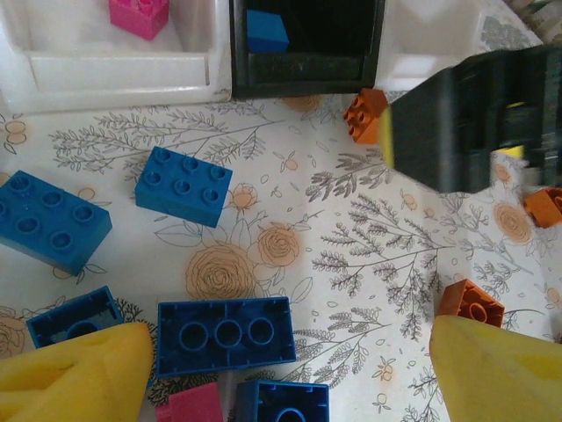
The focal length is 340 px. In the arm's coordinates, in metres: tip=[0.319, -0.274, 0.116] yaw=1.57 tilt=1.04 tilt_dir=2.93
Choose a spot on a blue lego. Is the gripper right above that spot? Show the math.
Blue lego: at (213, 336)
Going straight down, the gripper lands at: (234, 371)
Error right in the image ≈ -0.012 m
Error up in the image ≈ 0.014 m
Image right, in the arm's axes = (cos(yaw), sin(yaw)) = (cos(1.57), sin(1.57)) = (0.001, 1.000)
Image up, in the arm's axes = (-sin(yaw), cos(yaw)) = (-1.000, 0.001)
Move = error right × image right + error up × image up = -0.012 × (0.001, 1.000) + 0.014 × (-1.000, 0.001) = (-0.014, -0.012) m
New position = tip + move = (0.319, -0.274) + (-0.014, -0.012) = (0.305, -0.286) m
Length of the move = √((-0.014)² + (-0.012)²) = 0.018 m
Lined up (within 0.02 m)? 0.018 < 0.02, so yes
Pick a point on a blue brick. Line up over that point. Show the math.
Blue brick: at (49, 224)
Going straight down, the gripper lands at: (234, 371)
Error right in the image ≈ -0.093 m
Error up in the image ≈ 0.059 m
Image right, in the arm's axes = (cos(yaw), sin(yaw)) = (cos(1.57), sin(1.57)) = (0.001, 1.000)
Image up, in the arm's axes = (-sin(yaw), cos(yaw)) = (-1.000, 0.001)
Move = error right × image right + error up × image up = -0.093 × (0.001, 1.000) + 0.059 × (-1.000, 0.001) = (-0.059, -0.093) m
New position = tip + move = (0.319, -0.274) + (-0.059, -0.093) = (0.260, -0.367) m
Length of the move = √((-0.059)² + (-0.093)²) = 0.110 m
Lined up before moving (within 0.02 m)? 0.110 ≥ 0.02, so no
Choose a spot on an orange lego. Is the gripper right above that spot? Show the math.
Orange lego: at (362, 116)
Going straight down, the gripper lands at: (234, 371)
Error right in the image ≈ 0.085 m
Error up in the image ≈ 0.182 m
Image right, in the arm's axes = (cos(yaw), sin(yaw)) = (cos(1.57), sin(1.57)) = (0.001, 1.000)
Image up, in the arm's axes = (-sin(yaw), cos(yaw)) = (-1.000, 0.001)
Move = error right × image right + error up × image up = 0.085 × (0.001, 1.000) + 0.182 × (-1.000, 0.001) = (-0.182, 0.085) m
New position = tip + move = (0.319, -0.274) + (-0.182, 0.085) = (0.137, -0.189) m
Length of the move = √((-0.182)² + 0.085²) = 0.201 m
Lined up (within 0.02 m)? 0.201 ≥ 0.02, so no
